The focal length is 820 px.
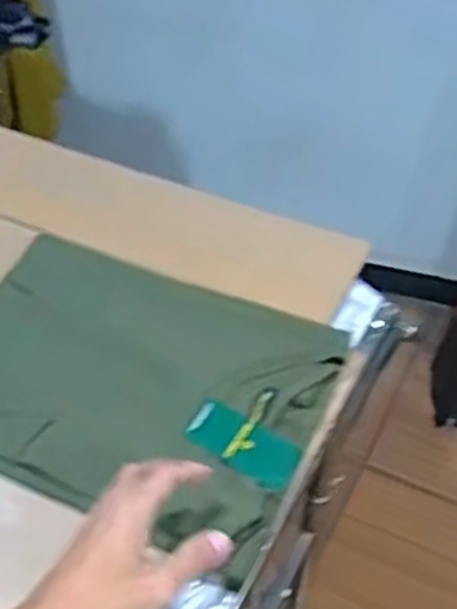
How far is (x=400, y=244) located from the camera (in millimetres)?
2156

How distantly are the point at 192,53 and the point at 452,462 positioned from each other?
3.903 ft

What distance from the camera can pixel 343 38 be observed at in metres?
2.116

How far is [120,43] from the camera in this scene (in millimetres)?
2162

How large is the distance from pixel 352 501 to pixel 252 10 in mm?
1200

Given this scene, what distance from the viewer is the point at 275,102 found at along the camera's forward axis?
7.288 feet

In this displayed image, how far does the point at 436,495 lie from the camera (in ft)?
6.151

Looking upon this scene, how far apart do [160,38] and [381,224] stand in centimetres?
72.4

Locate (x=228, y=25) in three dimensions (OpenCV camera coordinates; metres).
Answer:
(-0.010, -0.669, 2.143)

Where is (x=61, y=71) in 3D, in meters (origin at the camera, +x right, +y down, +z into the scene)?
(-0.436, -0.589, 2.186)

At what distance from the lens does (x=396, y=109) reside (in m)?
2.134

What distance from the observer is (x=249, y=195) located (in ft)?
7.568

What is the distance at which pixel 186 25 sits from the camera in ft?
7.032

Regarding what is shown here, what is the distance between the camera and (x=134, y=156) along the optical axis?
2279 mm

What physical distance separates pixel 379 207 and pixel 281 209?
0.256 meters

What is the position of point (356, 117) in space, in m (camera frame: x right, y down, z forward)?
(0.308, -0.450, 2.173)
